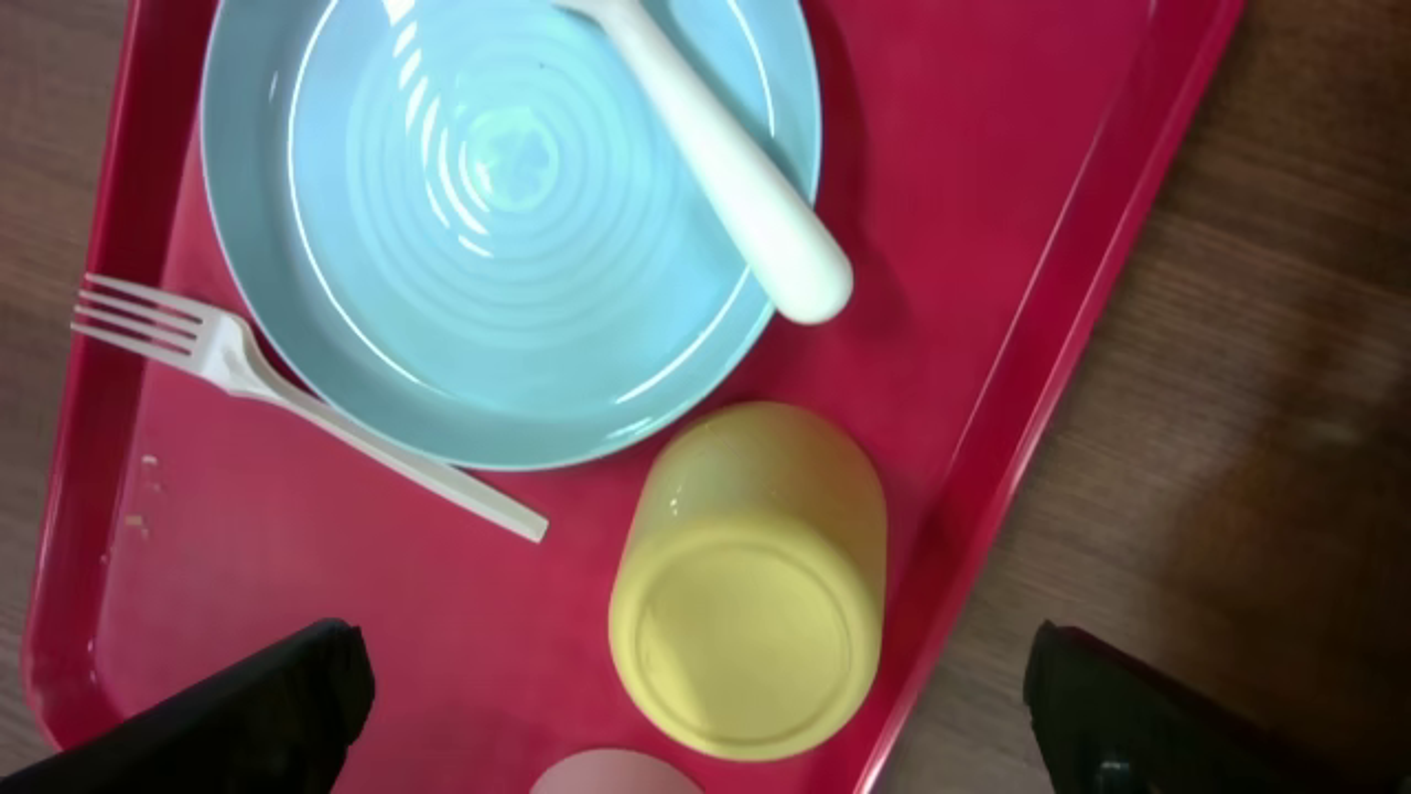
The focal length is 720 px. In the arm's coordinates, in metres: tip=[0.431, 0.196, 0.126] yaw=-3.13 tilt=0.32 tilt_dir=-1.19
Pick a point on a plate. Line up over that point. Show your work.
Plate: at (501, 290)
Spot straight below the gripper: (728, 536)
Gap right in the image ≈ -0.078 m
Gap up in the image ≈ 0.050 m
Image right, in the arm's axes = (cos(yaw), sin(yaw)) = (cos(-3.13), sin(-3.13)) = (-1.000, -0.012)
Image up, in the arm's axes = (-sin(yaw), cos(yaw)) = (0.012, -1.000)
Move = gap right · image right + gap up · image up = -0.078 · (-1.000, -0.012) + 0.050 · (0.012, -1.000) = (0.079, -0.049) m
New position = tip + move = (0.431, 0.196) + (0.079, -0.049) = (0.510, 0.147) m
Distance to move = √(0.079² + (-0.049)²) = 0.093 m
Already lined up (within 0.02 m)? 0.093 ≥ 0.02, so no
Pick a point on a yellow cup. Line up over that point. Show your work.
Yellow cup: at (752, 574)
Spot straight below the gripper: (728, 536)
Gap right in the image ≈ 0.006 m
Gap up in the image ≈ -0.008 m
Image right, in the arm's axes = (cos(yaw), sin(yaw)) = (cos(-3.13), sin(-3.13)) = (-1.000, -0.012)
Image up, in the arm's axes = (-sin(yaw), cos(yaw)) = (0.012, -1.000)
Move = gap right · image right + gap up · image up = 0.006 · (-1.000, -0.012) + (-0.008) · (0.012, -1.000) = (-0.006, 0.008) m
New position = tip + move = (0.431, 0.196) + (-0.006, 0.008) = (0.425, 0.204) m
Distance to move = √((-0.006)² + 0.008²) = 0.010 m
Already lined up (within 0.02 m)? 0.010 < 0.02, so yes
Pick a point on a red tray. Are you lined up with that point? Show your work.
Red tray: at (232, 532)
Spot straight below the gripper: (728, 536)
Gap right in the image ≈ -0.188 m
Gap up in the image ≈ -0.038 m
Image right, in the arm's axes = (cos(yaw), sin(yaw)) = (cos(-3.13), sin(-3.13)) = (-1.000, -0.012)
Image up, in the arm's axes = (-sin(yaw), cos(yaw)) = (0.012, -1.000)
Move = gap right · image right + gap up · image up = -0.188 · (-1.000, -0.012) + (-0.038) · (0.012, -1.000) = (0.188, 0.040) m
New position = tip + move = (0.431, 0.196) + (0.188, 0.040) = (0.619, 0.236) m
Distance to move = √(0.188² + 0.040²) = 0.192 m
Lined up (within 0.02 m)? 0.192 ≥ 0.02, so no
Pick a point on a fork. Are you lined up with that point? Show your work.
Fork: at (188, 334)
Spot straight below the gripper: (728, 536)
Gap right in the image ≈ -0.197 m
Gap up in the image ≈ 0.034 m
Image right, in the arm's axes = (cos(yaw), sin(yaw)) = (cos(-3.13), sin(-3.13)) = (-1.000, -0.012)
Image up, in the arm's axes = (-sin(yaw), cos(yaw)) = (0.012, -1.000)
Move = gap right · image right + gap up · image up = -0.197 · (-1.000, -0.012) + 0.034 · (0.012, -1.000) = (0.197, -0.032) m
New position = tip + move = (0.431, 0.196) + (0.197, -0.032) = (0.628, 0.164) m
Distance to move = √(0.197² + (-0.032)²) = 0.200 m
Lined up (within 0.02 m)? 0.200 ≥ 0.02, so no
